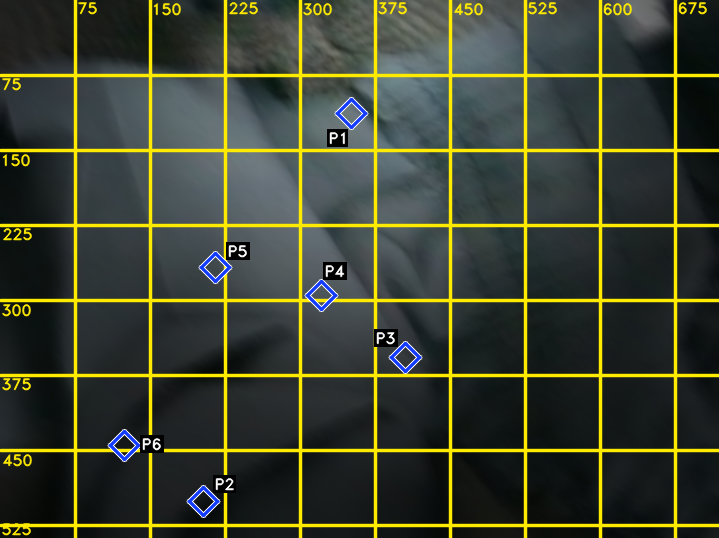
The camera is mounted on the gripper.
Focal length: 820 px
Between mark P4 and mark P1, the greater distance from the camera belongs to mark P1.
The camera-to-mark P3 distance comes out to 12.2 cm.
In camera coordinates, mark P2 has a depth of 10.0 cm.
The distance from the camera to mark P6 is 10.6 cm.
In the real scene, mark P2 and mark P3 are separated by 3.8 cm, point to point.
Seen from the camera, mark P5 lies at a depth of 11.7 cm.
